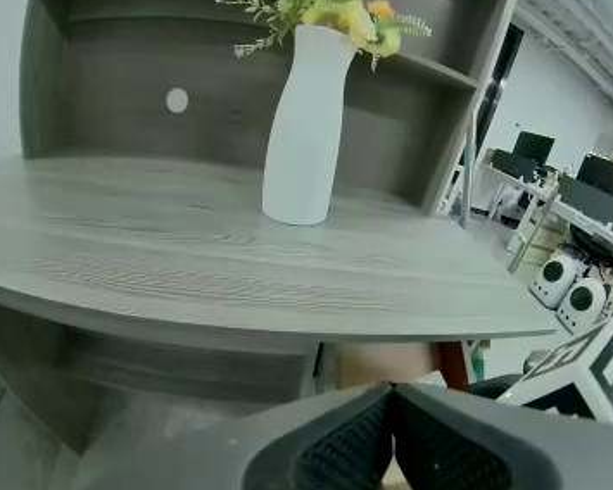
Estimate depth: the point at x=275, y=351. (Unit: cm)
27.5
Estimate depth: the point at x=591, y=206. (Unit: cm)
131.8
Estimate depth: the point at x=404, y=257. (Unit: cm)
32.3
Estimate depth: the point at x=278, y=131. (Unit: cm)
31.6
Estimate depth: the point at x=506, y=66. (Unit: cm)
231.5
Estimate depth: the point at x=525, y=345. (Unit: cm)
112.7
